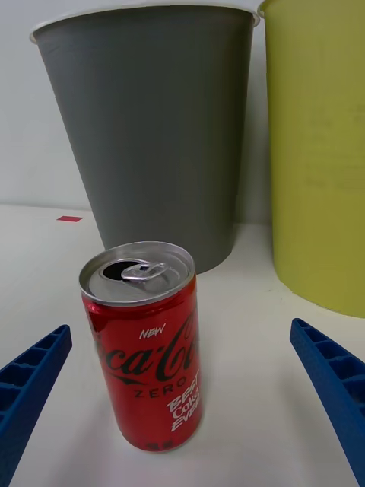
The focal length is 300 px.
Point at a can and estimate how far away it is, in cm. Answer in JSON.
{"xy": [144, 347], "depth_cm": 12.2}
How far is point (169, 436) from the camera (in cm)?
15.1
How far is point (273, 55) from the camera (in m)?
0.212
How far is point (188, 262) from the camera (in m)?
0.135
